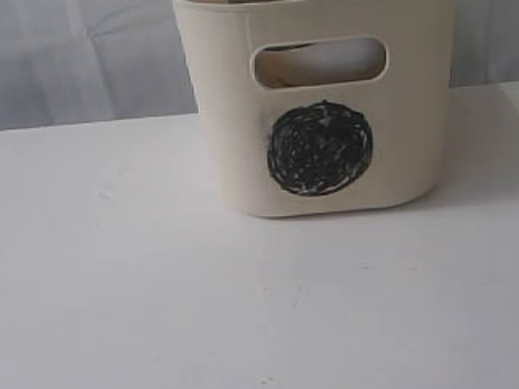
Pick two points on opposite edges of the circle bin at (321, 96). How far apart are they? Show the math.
True size: about 15.8 cm
Edges: (191, 84), (449, 84)
Size in pixels = 449 - 191 = 258 px
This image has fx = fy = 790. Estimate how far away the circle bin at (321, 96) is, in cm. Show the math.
Distance = focal length * true size / size in pixels = 790 * 15.8 / 258 = 48.4 cm
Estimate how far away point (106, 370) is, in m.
0.41
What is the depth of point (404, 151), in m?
0.50
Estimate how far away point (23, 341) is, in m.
0.44
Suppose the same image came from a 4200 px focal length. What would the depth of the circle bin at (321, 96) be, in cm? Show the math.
Distance = focal length * true size / size in pixels = 4200 * 15.8 / 258 = 257.2 cm
